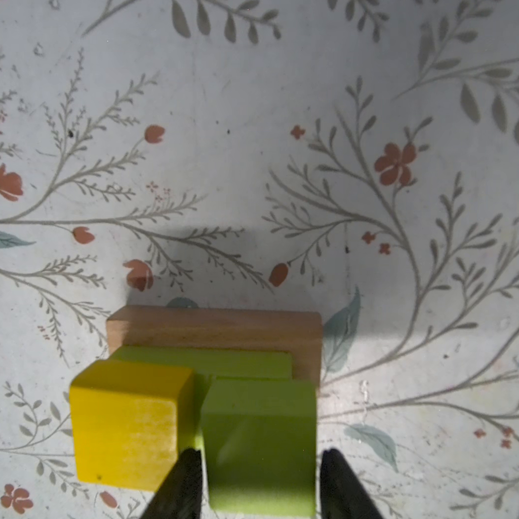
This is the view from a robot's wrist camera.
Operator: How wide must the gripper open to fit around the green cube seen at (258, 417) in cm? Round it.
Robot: roughly 3 cm
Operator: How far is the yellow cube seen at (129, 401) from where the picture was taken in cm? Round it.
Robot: roughly 9 cm
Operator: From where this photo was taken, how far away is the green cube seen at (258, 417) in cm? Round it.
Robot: roughly 8 cm
